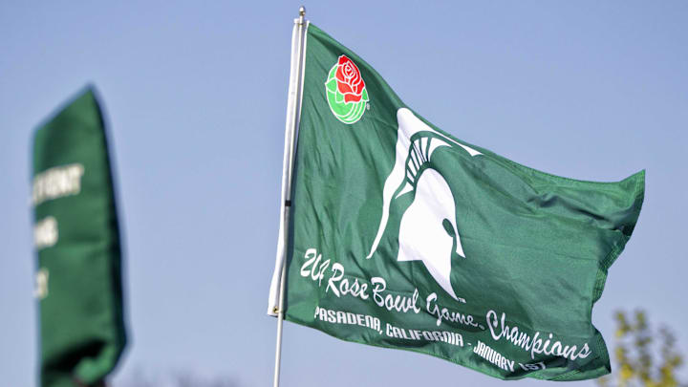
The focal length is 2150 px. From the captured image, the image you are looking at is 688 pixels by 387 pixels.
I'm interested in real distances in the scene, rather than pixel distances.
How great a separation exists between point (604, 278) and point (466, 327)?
2072 millimetres

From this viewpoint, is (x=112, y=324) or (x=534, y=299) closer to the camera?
(x=112, y=324)

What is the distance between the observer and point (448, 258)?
71.8ft

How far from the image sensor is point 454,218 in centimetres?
2245

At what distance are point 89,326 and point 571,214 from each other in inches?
674

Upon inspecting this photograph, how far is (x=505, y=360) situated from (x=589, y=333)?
3.64 feet

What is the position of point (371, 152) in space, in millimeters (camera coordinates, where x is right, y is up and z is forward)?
(274, 414, 21703)

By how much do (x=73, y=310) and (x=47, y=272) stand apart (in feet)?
0.75

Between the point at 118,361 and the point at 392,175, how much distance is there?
15.3 meters

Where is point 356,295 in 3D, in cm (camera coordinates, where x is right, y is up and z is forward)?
(12, -98, 2056)

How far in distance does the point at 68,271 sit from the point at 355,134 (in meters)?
14.9

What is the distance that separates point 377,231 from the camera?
69.7 ft

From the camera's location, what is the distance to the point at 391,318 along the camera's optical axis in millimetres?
20781

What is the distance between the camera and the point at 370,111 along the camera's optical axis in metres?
22.0

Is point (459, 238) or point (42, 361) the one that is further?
point (459, 238)

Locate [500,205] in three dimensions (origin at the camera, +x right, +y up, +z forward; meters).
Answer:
(1.67, -0.13, 22.98)

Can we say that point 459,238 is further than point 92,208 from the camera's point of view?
Yes

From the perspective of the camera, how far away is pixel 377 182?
21609 millimetres

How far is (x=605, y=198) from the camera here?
78.3 feet

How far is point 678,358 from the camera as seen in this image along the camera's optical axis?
37062 millimetres

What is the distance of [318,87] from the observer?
21609mm
